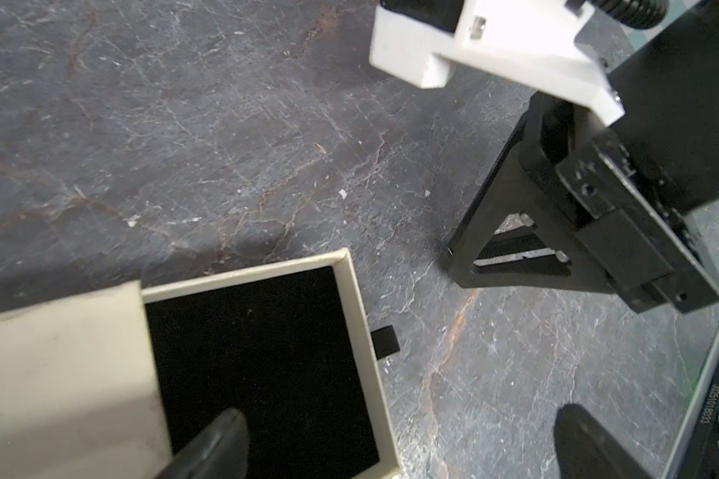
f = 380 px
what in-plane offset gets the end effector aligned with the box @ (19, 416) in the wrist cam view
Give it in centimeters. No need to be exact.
Left 9 centimeters and up 1 centimeter.
